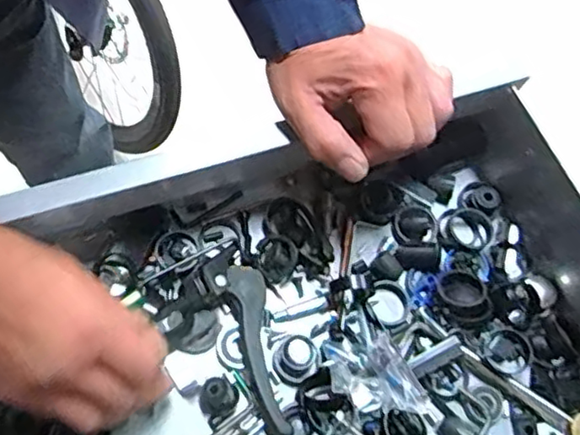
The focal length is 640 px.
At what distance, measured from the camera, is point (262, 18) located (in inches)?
16.46

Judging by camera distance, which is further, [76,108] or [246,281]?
[76,108]

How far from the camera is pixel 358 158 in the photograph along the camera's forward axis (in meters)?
0.409

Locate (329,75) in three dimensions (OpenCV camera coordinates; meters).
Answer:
(0.024, -0.089, 0.405)

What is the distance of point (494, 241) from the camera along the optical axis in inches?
20.25

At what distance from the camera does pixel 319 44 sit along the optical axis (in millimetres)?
408

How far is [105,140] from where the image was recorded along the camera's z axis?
2.904 ft

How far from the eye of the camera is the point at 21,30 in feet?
2.002

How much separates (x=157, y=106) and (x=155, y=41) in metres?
0.111

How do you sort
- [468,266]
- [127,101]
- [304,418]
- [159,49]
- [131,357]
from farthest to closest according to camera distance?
1. [127,101]
2. [159,49]
3. [468,266]
4. [304,418]
5. [131,357]

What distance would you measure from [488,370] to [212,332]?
0.195 metres

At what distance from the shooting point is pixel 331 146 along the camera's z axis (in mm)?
406

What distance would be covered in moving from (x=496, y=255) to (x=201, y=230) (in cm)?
22.5

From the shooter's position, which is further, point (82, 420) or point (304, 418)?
point (304, 418)

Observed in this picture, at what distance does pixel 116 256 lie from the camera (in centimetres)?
44.3

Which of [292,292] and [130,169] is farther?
[292,292]

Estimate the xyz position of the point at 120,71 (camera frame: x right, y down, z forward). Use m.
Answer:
(-0.299, -0.259, 1.094)

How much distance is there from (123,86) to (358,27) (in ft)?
2.547

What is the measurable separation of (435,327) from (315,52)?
21.2 cm

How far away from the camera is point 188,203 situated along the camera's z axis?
1.648 ft

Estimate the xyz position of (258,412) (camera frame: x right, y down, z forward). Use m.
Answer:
(-0.022, 0.132, 0.437)

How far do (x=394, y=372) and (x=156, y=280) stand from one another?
179 mm

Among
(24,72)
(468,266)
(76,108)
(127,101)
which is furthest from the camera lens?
(127,101)
